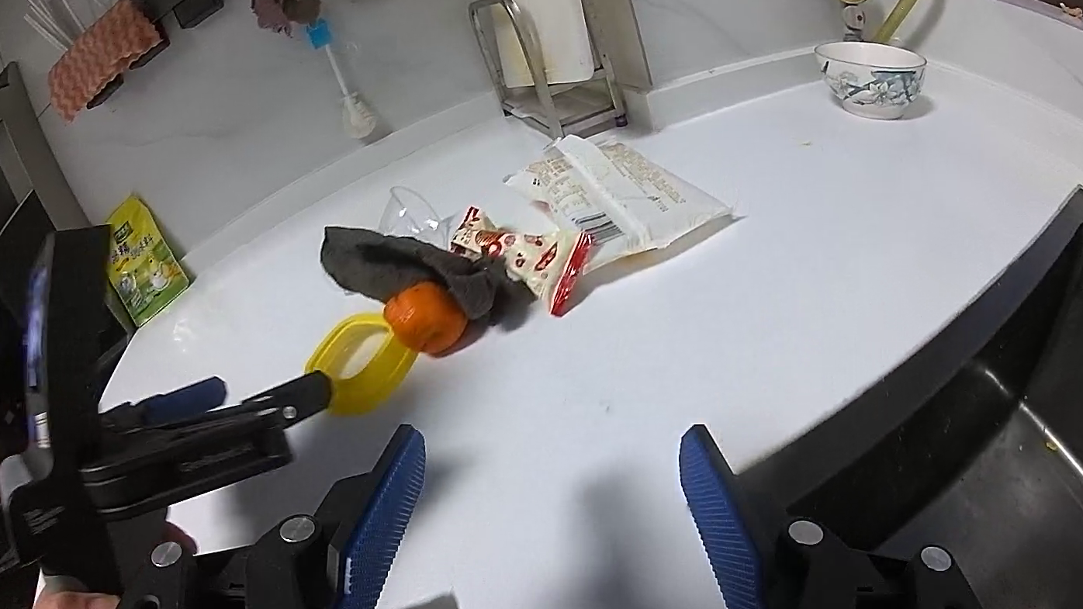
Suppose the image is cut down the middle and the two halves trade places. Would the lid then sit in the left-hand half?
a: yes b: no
b
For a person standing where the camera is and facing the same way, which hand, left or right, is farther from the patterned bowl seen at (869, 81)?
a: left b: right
a
